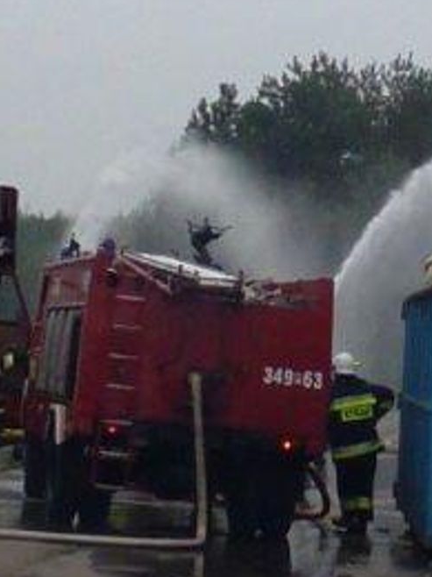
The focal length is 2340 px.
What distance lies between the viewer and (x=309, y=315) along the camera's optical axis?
20452 mm

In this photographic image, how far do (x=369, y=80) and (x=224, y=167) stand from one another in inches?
460

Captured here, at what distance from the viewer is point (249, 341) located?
2024 cm

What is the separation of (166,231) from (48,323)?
15.7 metres

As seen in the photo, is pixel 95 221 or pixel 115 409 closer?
pixel 115 409

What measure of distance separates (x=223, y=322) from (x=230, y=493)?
168 centimetres

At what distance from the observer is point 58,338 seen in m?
22.3

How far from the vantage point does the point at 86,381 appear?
20125mm

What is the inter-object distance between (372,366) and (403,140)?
16.9m

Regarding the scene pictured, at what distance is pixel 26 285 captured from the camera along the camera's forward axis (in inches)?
1732

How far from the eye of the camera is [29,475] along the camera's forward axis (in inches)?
956

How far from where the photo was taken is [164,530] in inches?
848

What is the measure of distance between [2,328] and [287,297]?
23.7 feet

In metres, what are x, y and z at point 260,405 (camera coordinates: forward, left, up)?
(20.31, -0.39, -1.01)

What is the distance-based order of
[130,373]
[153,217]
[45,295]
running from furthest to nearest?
1. [153,217]
2. [45,295]
3. [130,373]

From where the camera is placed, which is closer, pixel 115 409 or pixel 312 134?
pixel 115 409

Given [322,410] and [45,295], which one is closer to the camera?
[322,410]

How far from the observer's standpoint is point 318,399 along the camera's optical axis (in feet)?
66.9

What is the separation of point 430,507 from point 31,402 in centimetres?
646

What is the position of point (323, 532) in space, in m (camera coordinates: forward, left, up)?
(22.67, -1.04, -2.36)

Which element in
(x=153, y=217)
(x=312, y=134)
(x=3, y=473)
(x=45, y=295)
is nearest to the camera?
(x=45, y=295)

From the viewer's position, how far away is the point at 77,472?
2061cm

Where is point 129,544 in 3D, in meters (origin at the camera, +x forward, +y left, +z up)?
(18.95, 0.70, -2.07)
